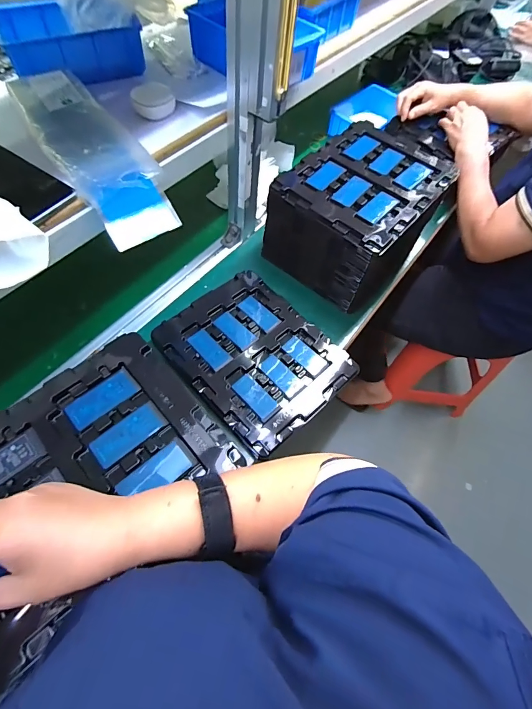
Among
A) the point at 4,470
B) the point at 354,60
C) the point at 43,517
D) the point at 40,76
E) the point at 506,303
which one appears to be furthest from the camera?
the point at 506,303

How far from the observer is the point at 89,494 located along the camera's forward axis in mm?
262

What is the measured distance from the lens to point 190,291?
25.96 inches

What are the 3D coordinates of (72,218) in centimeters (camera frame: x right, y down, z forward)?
(-23.8, -16.7, 43.8)

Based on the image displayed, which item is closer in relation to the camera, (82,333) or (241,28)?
(241,28)

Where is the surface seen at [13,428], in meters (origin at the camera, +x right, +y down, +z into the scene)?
(-0.266, 0.078, 0.375)

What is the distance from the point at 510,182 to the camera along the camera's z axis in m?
0.759

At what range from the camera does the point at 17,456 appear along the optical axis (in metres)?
0.364

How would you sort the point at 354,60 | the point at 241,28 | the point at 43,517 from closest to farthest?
the point at 43,517 < the point at 241,28 < the point at 354,60

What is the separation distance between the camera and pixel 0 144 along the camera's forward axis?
1.588 ft

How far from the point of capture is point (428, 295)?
0.969m

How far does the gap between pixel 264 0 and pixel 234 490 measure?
53.3 cm

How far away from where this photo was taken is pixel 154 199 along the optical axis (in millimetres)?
474

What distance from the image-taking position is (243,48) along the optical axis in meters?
0.466

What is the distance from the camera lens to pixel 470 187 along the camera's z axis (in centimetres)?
76.5

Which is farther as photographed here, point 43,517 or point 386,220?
point 386,220

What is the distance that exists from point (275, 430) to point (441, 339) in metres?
0.670

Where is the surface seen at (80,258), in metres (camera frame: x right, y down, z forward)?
(-0.341, -0.175, 0.651)

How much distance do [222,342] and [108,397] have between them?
227mm

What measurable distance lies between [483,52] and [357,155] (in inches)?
41.53

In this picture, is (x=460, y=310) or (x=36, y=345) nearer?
(x=36, y=345)

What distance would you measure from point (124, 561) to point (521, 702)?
221mm

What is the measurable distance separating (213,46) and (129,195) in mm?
381
